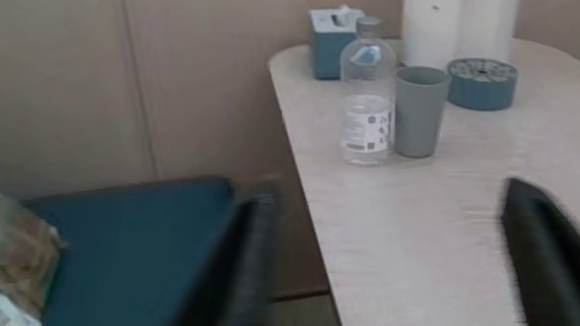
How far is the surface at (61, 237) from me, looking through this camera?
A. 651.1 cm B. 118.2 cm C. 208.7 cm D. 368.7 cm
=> B
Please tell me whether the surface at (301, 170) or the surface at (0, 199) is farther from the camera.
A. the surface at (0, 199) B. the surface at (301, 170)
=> A
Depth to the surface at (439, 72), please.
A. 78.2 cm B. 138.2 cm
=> A
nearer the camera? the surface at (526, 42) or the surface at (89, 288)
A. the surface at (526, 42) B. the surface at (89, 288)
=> B
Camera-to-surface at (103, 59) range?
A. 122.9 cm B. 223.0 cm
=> A
